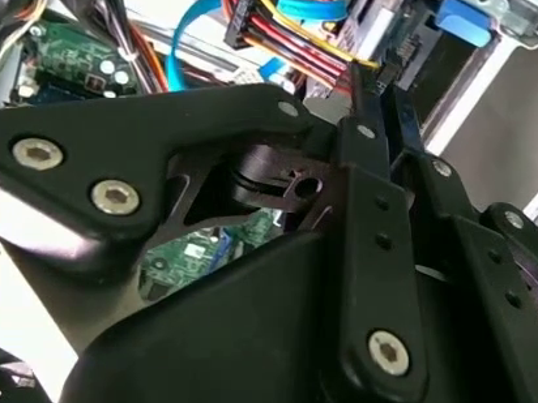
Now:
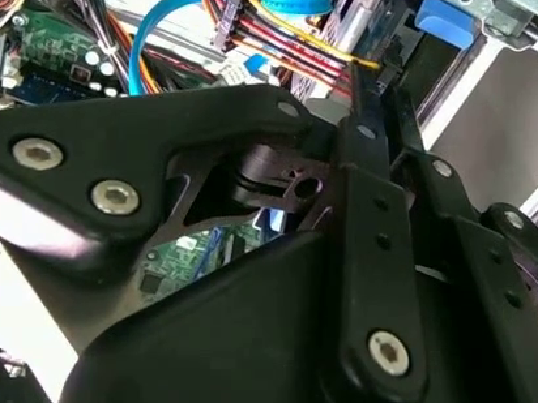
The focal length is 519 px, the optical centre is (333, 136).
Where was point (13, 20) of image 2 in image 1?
[31, 30]
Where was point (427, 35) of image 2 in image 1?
[446, 34]
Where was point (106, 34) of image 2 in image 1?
[128, 42]
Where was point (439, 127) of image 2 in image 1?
[454, 125]
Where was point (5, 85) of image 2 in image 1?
[22, 94]
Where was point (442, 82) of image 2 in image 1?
[458, 80]
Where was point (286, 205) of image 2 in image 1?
on the gripper
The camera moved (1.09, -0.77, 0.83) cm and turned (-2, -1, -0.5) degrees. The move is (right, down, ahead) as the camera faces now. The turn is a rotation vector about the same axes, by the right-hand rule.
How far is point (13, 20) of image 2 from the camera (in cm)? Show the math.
Match in image 1: (31, 30)
Lens distortion: small
With the camera's turn undone = (31, 30) rotated by (2, 1, 0.5) degrees = (42, 10)
Disparity in x = 42 − 13 = 29 px
Pixels from centre = 42 − 333 = -291 px
Depth = (focal length × move right − pixels from centre × move ahead) / disparity = (519 × 1.09 − (-291) × 0.83) / 29 = (565.71 − (-241.53)) / 29 = 807.24 / 29 = 27.8 cm
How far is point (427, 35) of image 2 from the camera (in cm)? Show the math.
Match in image 1: (446, 34)
Lens distortion: small
With the camera's turn undone = (446, 34) rotated by (2, 1, 0.5) degrees = (457, 16)
Disparity in x = 457 − 427 = 30 px
Pixels from centre = 457 − 333 = 124 px
Depth = (focal length × move right − pixels from centre × move ahead) / disparity = (519 × 1.09 − 124 × 0.83) / 30 = (565.71 − 102.92) / 30 = 462.79 / 30 = 15.4 cm
